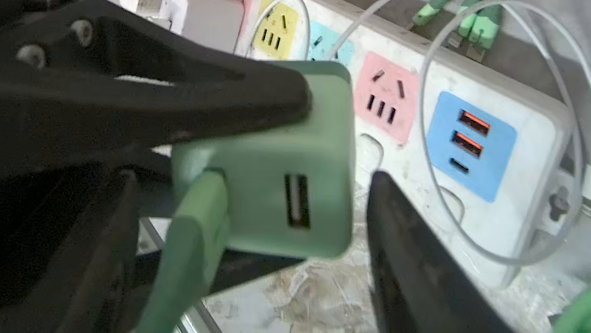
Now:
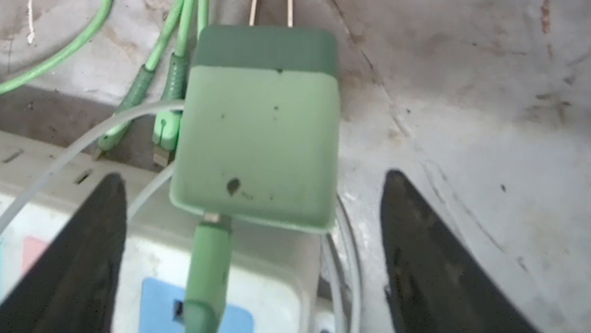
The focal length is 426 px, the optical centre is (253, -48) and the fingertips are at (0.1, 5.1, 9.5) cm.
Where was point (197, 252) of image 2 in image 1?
[483, 84]
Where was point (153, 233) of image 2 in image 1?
[452, 66]
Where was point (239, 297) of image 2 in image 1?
[509, 117]
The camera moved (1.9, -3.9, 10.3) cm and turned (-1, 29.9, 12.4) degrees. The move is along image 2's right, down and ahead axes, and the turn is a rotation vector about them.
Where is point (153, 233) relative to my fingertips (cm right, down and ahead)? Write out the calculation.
Same point in image 1: (452, 66)
Lens distortion: small
With the camera's turn undone = (452, 66) rotated by (1, -29.9, -12.4) degrees = (235, 29)
Shift in y = 29 - 233 = -204 px
Pixels from centre = 29 - (-48) = 77 px
Depth = (focal length · move down - pixels from centre · move ahead) / shift = (426 · (-3.9) - 77 · 10.3) / (-204) = (-1661.4 - 793.1) / (-204) = -2454.5 / (-204) = 12.0 cm
Right of the camera ≈ -2.8 cm
Down from the camera ≈ 7.4 cm
Offset = (right, down, depth) - fingertips = (-2.8, 7.4, 12.0) - (0.1, 5.1, 9.5) = (-2.9, 2.3, 2.5) cm
Between the fingers? no
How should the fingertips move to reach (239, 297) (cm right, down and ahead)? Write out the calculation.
Same point in image 1: (509, 117)
Lens distortion: small
With the camera's turn undone = (509, 117) rotated by (1, -29.9, -12.4) degrees = (285, 56)
Shift in y = 56 - 297 = -241 px
Pixels from centre = 56 - (-48) = 104 px
Depth = (focal length · move down - pixels from centre · move ahead) / shift = (426 · (-3.9) - 104 · 10.3) / (-241) = (-1661.4 - 1071.2) / (-241) = -2732.6 / (-241) = 11.3 cm
Right of the camera ≈ -0.4 cm
Down from the camera ≈ 8.5 cm
Offset = (right, down, depth) - fingertips = (-0.4, 8.5, 11.3) - (0.1, 5.1, 9.5) = (-0.5, 3.4, 1.8) cm
Between the fingers? no
